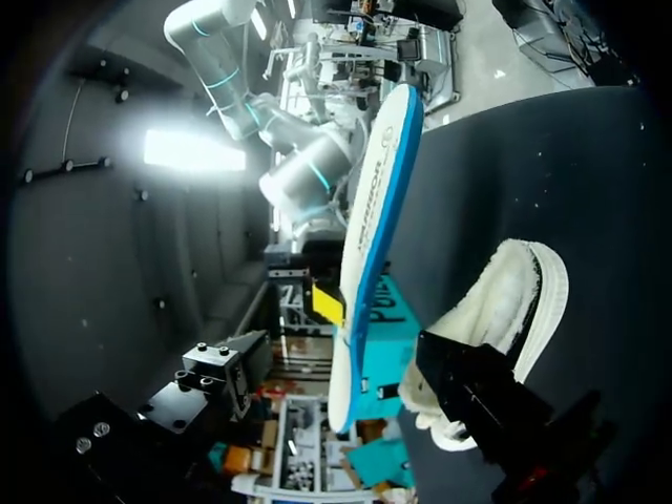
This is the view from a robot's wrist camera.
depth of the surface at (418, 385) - 164mm
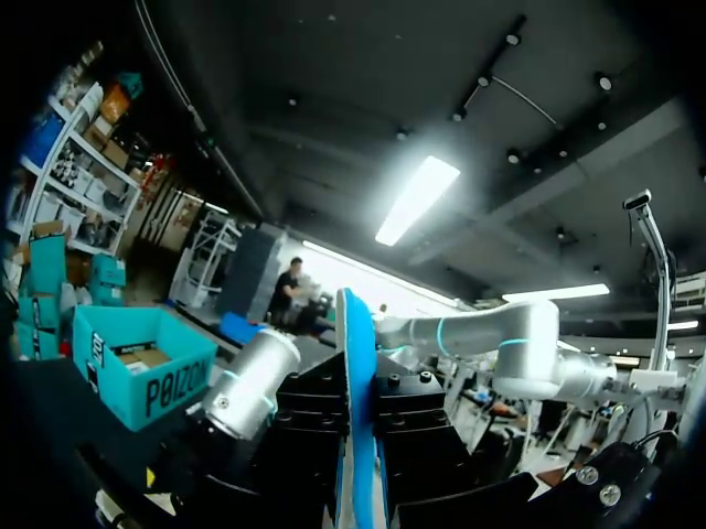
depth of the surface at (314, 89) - 1702mm
